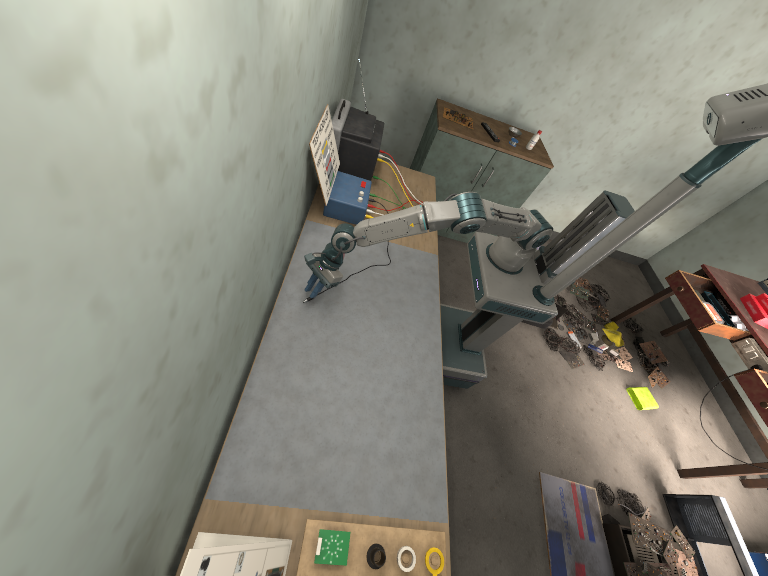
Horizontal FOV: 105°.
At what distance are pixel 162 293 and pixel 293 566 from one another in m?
0.658

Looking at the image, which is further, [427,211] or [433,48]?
[433,48]

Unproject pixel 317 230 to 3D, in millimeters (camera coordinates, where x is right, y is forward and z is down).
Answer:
(-267, 1192, -231)

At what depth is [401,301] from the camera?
110.7 centimetres

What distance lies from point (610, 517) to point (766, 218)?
268.0cm

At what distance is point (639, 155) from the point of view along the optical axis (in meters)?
2.360

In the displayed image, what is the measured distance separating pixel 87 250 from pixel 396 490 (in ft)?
2.648

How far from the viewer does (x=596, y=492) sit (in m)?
1.693

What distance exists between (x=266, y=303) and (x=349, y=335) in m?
0.276

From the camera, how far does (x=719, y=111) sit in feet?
1.975

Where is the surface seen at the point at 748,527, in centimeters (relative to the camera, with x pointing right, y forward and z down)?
(226.7, 184.8, 149.0)

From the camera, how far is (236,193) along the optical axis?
1.535 feet

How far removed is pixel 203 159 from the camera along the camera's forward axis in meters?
0.346

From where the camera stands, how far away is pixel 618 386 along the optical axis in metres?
2.209

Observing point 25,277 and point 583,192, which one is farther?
point 583,192

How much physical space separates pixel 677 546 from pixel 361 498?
198.2 centimetres

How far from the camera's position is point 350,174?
4.529 ft

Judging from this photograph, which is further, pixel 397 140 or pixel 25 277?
pixel 397 140

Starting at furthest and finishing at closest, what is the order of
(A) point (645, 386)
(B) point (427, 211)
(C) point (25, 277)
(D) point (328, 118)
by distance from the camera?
1. (A) point (645, 386)
2. (D) point (328, 118)
3. (B) point (427, 211)
4. (C) point (25, 277)

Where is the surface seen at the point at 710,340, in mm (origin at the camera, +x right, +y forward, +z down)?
(2798, 2546, 450)

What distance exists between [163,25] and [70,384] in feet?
0.959

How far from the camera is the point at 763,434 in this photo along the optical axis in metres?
1.991

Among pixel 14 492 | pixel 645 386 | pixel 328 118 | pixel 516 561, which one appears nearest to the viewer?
pixel 14 492
